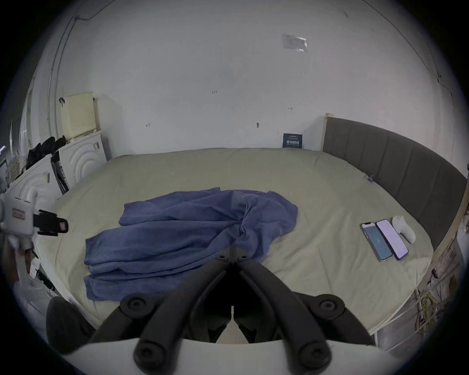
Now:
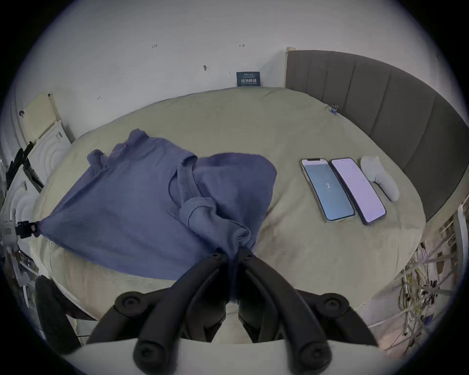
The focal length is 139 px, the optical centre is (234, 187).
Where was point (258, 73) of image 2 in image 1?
[301, 136]
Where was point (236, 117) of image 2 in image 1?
[307, 185]
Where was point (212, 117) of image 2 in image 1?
[288, 182]
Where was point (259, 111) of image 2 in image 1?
[321, 180]
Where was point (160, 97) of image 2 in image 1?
[212, 144]
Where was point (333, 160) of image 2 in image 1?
[377, 222]
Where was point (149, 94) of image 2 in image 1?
[201, 138]
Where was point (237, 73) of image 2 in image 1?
[284, 134]
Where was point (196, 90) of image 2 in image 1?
[246, 144]
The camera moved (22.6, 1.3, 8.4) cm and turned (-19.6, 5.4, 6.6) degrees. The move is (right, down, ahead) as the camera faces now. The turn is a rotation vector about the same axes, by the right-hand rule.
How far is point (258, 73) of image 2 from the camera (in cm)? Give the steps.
Same point in image 1: (301, 136)
Lens distortion: too large to triangulate
Depth by eye: about 79.6 cm
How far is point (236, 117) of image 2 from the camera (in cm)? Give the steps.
Same point in image 1: (307, 185)
Lens distortion: too large to triangulate
Depth by eye: about 41.2 cm
